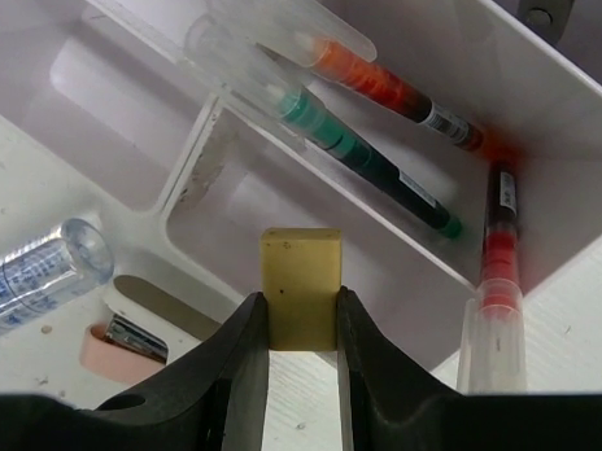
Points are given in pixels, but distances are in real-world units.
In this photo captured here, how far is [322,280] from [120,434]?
0.105 metres

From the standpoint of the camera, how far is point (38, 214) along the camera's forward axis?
23.8 cm

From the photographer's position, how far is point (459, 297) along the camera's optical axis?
15.8cm

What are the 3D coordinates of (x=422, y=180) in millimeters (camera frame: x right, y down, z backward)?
(51, -19, -215)

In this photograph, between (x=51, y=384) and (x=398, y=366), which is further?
(x=51, y=384)

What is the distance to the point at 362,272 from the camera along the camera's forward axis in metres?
0.224

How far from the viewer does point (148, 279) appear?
0.237 metres

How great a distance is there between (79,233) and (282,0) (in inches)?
5.96

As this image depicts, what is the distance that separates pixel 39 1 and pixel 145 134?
61 mm

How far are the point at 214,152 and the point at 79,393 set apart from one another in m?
0.162

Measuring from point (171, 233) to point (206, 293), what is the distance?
0.254 feet

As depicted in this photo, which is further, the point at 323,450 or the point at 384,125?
the point at 384,125

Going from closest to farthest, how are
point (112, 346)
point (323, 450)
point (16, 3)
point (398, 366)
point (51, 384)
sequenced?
point (323, 450)
point (398, 366)
point (16, 3)
point (112, 346)
point (51, 384)

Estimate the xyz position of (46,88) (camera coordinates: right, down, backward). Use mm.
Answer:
(-110, -59, -226)

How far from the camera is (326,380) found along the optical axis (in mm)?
82

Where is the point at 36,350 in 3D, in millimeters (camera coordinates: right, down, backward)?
(-126, 60, -248)

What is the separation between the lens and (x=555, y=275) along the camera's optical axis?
0.123m

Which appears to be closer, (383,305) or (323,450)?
(323,450)

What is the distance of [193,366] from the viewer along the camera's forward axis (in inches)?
3.49

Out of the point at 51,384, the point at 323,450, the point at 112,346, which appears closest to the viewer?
the point at 323,450

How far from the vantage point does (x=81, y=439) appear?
34 millimetres

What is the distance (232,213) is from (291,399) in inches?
5.91

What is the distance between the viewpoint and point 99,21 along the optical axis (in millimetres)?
220
